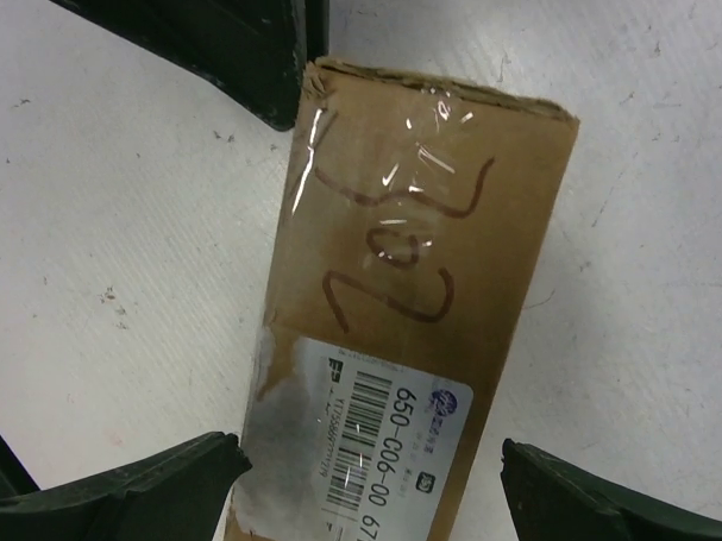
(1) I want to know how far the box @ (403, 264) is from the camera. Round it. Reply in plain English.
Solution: About 0.11m from the camera.
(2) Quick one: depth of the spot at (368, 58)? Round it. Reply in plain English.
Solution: Maybe 0.17m.
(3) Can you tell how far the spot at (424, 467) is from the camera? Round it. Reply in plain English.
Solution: It's about 0.12m away.
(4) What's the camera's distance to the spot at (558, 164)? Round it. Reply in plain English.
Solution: Somewhere near 0.11m.
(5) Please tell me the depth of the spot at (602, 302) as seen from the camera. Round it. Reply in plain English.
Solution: Roughly 0.20m.
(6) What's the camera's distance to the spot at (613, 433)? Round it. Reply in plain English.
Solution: It's roughly 0.23m from the lens.
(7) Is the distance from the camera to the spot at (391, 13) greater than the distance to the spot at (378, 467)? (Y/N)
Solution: Y
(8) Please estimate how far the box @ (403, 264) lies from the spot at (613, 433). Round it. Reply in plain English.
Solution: Roughly 0.18m.
